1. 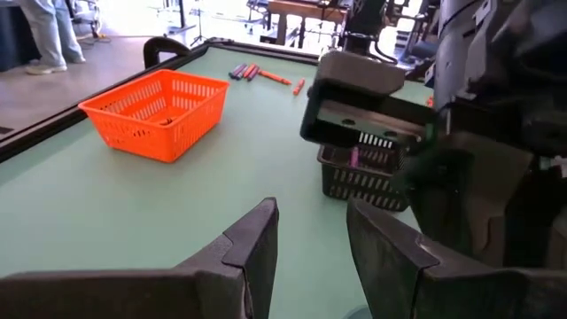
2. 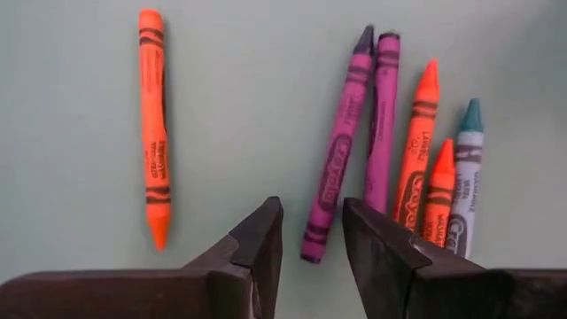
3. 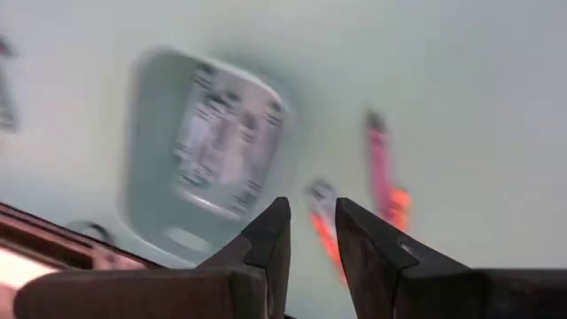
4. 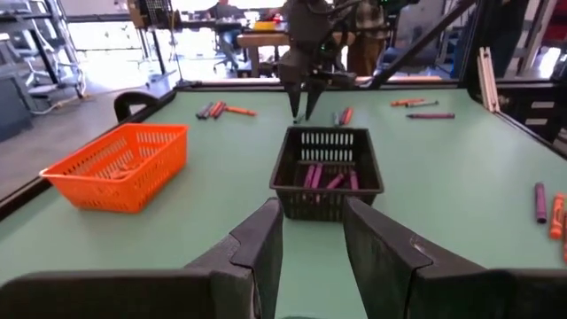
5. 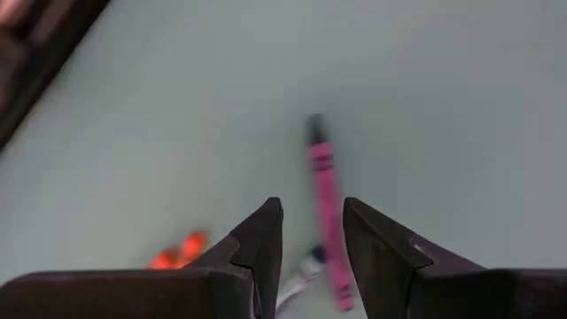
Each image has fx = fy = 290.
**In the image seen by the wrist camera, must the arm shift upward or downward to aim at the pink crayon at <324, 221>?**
The answer is down.

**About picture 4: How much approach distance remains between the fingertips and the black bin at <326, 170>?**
28.7 cm in the pointing direction.

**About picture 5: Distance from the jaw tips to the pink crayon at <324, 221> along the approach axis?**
2.9 cm.

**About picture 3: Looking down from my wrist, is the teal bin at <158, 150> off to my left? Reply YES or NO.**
YES.

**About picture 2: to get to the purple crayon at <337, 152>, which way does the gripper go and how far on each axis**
About 1.0 cm right, 2.1 cm up and 0.8 cm forward.

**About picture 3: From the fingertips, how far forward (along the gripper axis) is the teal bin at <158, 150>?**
About 17.0 cm along the axis.

